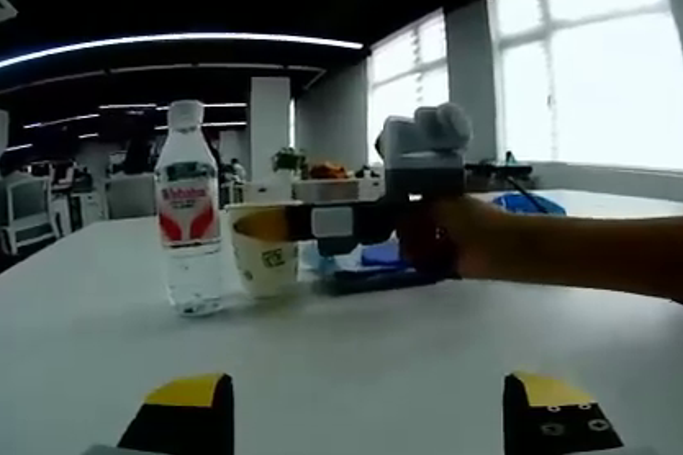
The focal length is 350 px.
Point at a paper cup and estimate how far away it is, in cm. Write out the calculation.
Pixel: (269, 265)
Opposite edges: (234, 251), (297, 248)
Apparent span = √((297 - 234)² + (251 - 248)²) = 63 px
Physical span ≈ 5.4 cm
Depth = focal length · physical span / apparent span = 350 · 5.4 / 63 = 30.0 cm
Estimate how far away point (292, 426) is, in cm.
14.1
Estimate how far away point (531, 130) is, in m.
2.715
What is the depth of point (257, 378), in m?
0.180
